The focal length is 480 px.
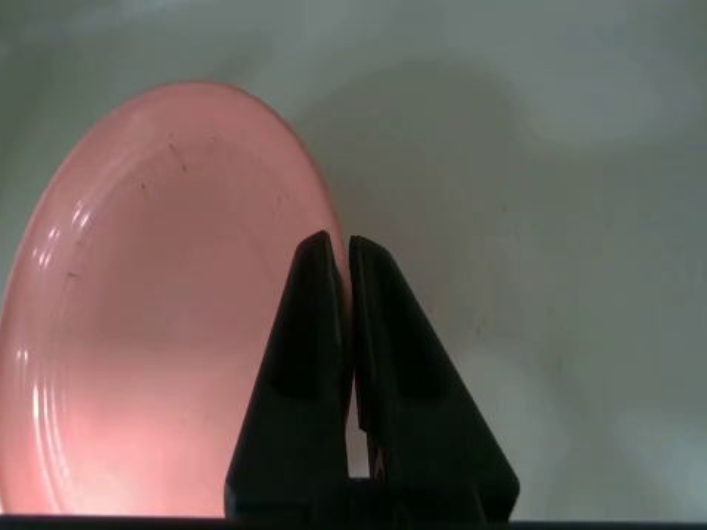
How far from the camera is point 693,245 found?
187 mm

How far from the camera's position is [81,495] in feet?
0.543

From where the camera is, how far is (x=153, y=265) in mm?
173

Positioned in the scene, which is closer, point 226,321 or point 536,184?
point 226,321

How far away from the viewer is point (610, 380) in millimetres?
164

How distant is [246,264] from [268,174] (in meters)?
0.030

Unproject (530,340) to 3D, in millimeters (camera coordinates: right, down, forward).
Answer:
(63, 27, 180)

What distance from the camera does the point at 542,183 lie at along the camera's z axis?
0.219 meters

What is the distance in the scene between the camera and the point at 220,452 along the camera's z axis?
0.152 meters

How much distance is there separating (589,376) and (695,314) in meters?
0.042

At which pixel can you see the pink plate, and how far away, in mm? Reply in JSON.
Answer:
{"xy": [162, 339], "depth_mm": 169}

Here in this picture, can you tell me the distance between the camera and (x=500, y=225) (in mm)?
213

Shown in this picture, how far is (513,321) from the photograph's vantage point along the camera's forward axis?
0.186 metres

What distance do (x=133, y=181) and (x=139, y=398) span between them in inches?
3.21

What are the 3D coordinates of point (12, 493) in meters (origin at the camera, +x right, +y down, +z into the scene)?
(-0.129, 0.087, 0.170)

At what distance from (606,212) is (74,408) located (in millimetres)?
225
